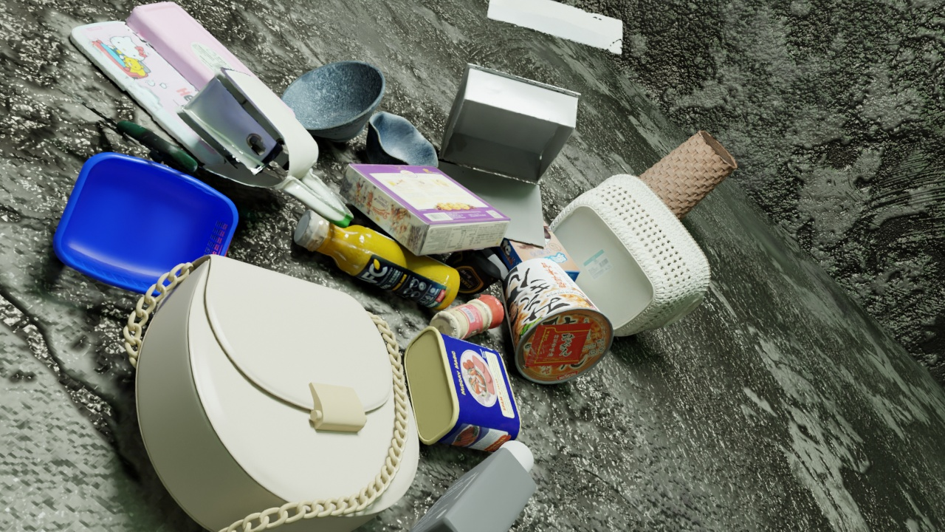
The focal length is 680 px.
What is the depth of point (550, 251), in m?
0.947
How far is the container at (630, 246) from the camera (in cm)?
104.1
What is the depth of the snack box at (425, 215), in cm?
79.3
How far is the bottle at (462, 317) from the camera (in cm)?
77.9
